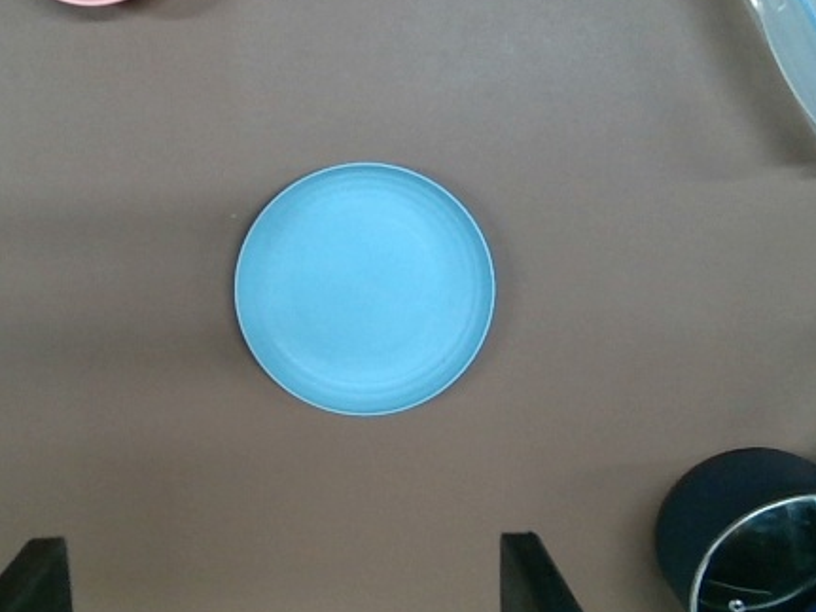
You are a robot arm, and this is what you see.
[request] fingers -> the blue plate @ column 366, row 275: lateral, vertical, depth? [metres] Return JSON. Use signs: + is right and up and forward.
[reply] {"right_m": 0.039, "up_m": 0.013, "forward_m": 0.416}
